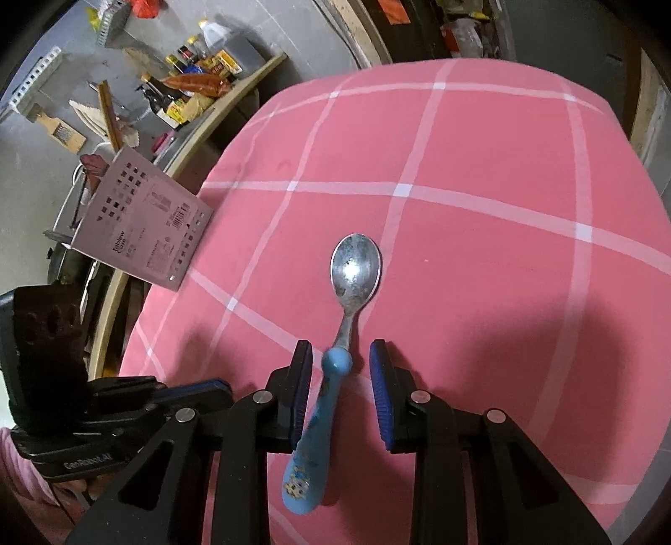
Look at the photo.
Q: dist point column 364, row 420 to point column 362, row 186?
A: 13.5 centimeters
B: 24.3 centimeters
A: A
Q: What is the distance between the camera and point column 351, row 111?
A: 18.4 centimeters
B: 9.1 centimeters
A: A
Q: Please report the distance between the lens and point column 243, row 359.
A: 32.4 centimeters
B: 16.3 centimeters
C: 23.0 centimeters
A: B
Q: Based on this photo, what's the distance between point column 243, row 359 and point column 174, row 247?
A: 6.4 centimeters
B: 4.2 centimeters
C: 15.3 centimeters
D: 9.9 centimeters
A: C
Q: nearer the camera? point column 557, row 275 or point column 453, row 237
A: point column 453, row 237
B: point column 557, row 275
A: B
